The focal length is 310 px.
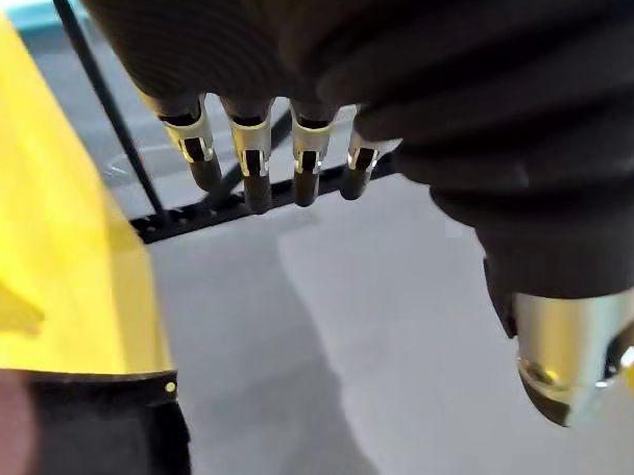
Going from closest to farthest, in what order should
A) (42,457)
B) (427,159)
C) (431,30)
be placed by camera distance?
(431,30) < (427,159) < (42,457)

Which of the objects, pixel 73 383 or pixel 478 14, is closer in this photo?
pixel 478 14

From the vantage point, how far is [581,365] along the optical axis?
90 millimetres

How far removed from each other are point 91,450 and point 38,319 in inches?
2.45

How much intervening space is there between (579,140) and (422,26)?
0.030 meters

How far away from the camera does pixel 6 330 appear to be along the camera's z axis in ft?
0.359

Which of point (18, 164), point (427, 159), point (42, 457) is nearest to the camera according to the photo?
point (427, 159)

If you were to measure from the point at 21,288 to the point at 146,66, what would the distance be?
116mm

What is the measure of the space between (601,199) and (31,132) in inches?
9.74

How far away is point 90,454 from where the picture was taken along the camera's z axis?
135 mm

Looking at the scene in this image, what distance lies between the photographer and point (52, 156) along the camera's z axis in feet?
0.634

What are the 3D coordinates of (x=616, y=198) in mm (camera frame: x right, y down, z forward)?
(59, -8, 62)

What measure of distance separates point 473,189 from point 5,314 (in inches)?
6.13

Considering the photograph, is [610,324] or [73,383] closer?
[610,324]

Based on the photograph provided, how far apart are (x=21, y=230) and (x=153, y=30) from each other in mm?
131

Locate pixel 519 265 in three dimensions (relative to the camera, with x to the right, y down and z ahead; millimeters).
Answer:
(48, 7, 73)

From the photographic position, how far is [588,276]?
0.069 metres

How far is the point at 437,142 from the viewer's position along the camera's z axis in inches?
2.50

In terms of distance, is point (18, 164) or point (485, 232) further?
point (18, 164)

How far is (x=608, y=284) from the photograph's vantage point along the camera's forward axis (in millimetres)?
70

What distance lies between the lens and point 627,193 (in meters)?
0.061

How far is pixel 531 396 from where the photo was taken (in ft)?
0.391

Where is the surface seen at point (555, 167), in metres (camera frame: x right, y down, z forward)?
(0.039, -0.011, 0.051)
